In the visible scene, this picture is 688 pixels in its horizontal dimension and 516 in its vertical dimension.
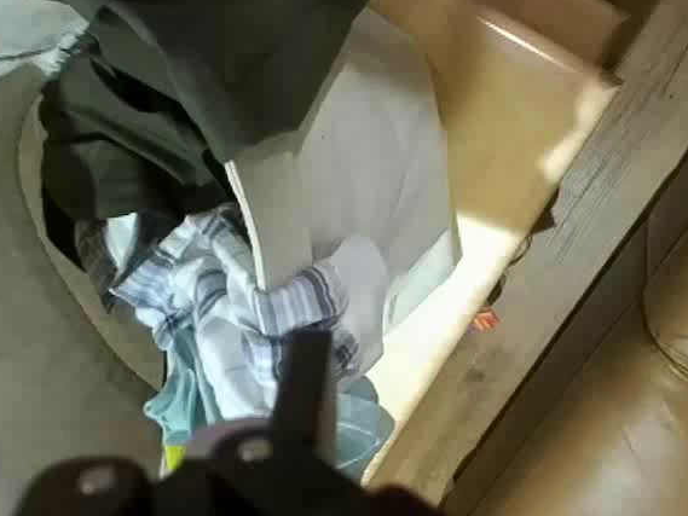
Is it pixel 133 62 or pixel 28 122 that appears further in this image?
pixel 28 122

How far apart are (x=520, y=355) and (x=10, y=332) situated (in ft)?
2.865

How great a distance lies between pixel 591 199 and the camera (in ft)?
4.177

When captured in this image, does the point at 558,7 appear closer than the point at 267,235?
No

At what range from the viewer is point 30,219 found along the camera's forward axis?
808 millimetres

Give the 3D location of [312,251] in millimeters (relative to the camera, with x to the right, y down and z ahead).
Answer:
(-19, -4, 551)

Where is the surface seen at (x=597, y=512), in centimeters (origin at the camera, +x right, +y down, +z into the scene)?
(28.6, 28.8, 97.5)

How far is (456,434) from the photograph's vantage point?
156.7 cm

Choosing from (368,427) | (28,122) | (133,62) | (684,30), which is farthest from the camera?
(684,30)

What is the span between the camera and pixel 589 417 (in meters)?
0.974

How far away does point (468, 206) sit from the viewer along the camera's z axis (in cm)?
86.2

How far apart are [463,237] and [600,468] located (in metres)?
0.312

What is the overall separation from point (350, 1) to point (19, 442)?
1.457 feet

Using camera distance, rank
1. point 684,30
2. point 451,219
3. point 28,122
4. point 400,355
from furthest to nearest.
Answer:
point 684,30
point 400,355
point 451,219
point 28,122

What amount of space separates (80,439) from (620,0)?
85.4cm

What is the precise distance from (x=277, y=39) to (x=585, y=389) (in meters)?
0.650

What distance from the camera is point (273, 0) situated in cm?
50.4

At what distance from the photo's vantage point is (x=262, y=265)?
19.84 inches

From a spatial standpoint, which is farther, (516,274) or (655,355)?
(516,274)

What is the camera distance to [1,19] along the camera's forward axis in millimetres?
583

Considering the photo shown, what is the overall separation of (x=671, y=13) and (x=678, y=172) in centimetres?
20.8

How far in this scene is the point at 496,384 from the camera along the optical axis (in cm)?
147.2

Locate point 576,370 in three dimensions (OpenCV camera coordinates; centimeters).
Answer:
(28.8, 13.9, 107.7)
